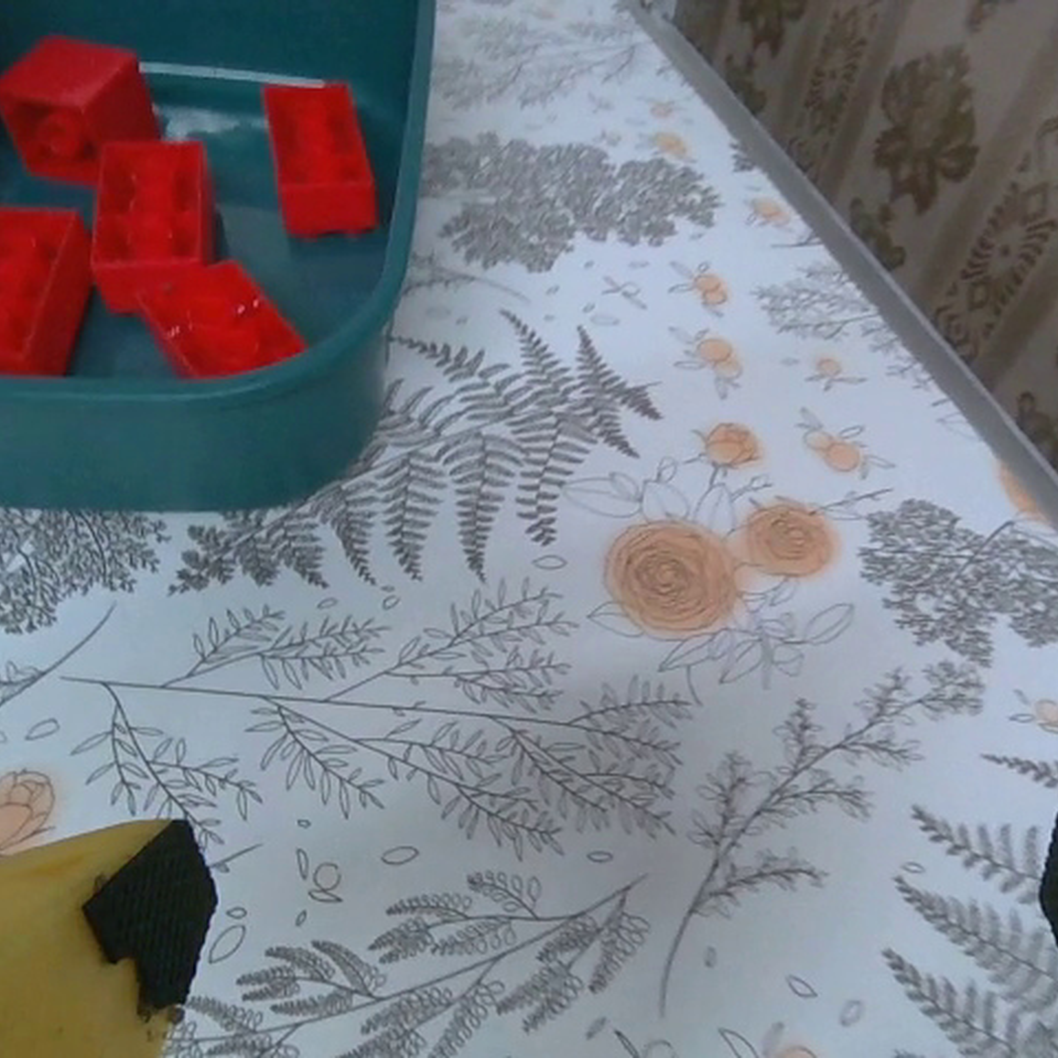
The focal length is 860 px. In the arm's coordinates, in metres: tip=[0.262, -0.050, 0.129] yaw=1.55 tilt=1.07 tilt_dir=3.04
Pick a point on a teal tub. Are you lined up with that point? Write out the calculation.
Teal tub: at (150, 430)
Spot straight below the gripper: (555, 1005)
Offset right in the picture ≈ -0.100 m
Offset up in the picture ≈ 0.109 m
Picture right, in the arm's axes = (cos(yaw), sin(yaw)) = (cos(1.55), sin(1.55)) = (0.021, 1.000)
Picture up, in the arm's axes = (-sin(yaw), cos(yaw)) = (-1.000, 0.021)
Move = offset right × picture right + offset up × picture up = -0.100 × (0.021, 1.000) + 0.109 × (-1.000, 0.021) = (-0.111, -0.098) m
Target = tip + move = (0.262, -0.050) + (-0.111, -0.098) = (0.151, -0.148) m
Distance to move = √((-0.111)² + (-0.098)²) = 0.148 m
Lined up (within 0.02 m)? 0.148 ≥ 0.02, so no
